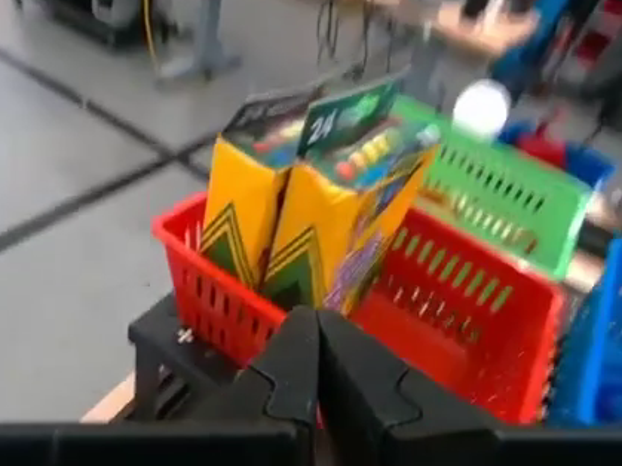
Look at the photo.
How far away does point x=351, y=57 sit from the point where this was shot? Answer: 3.21 m.
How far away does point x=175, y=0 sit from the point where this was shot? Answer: 3.21 m.
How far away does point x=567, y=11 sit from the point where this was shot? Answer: 3.43 m.
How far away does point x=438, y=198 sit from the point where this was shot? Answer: 0.34 m.
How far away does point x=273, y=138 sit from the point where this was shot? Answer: 0.17 m.
